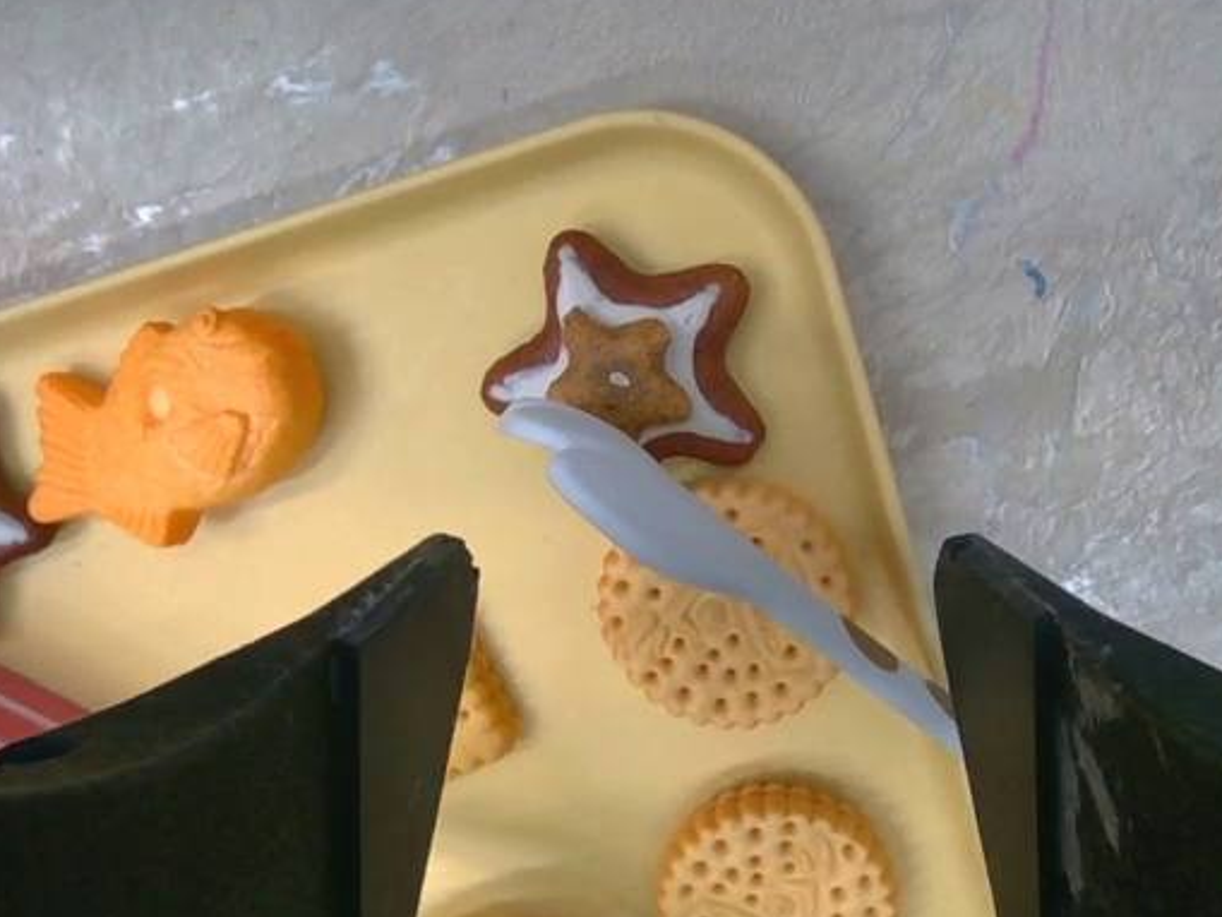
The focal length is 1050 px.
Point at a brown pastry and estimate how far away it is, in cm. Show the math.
Position in the image: (776, 896)
Edges: (659, 894), (896, 894)
Span in pixels = 896 - 659 = 237 px
Actual span ≈ 4.7 cm
Depth = focal length * actual span / span in pixels = 1050 * 4.7 / 237 = 20.8 cm
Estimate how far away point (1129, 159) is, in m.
0.188
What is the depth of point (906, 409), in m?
0.197
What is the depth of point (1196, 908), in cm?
7.2
